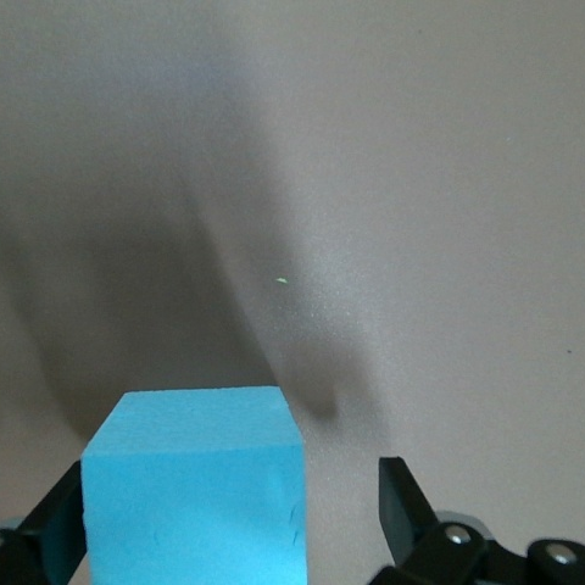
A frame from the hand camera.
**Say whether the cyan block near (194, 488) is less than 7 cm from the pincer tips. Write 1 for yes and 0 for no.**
1

